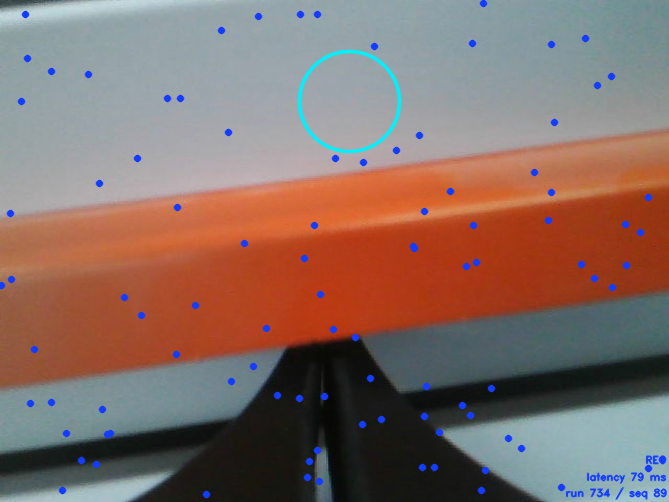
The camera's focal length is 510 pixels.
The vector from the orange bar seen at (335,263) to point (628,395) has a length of 4.7 inches.
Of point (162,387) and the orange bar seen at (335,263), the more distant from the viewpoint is point (162,387).
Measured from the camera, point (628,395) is 6.0 inches away.
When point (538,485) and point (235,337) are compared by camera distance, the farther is point (538,485).
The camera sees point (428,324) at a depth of 3.5 inches.
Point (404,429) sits 2.9 inches from the camera.
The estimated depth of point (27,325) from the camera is 3.3 inches.
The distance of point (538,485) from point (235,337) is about 4.1 inches.
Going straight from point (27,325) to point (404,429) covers 2.4 inches.
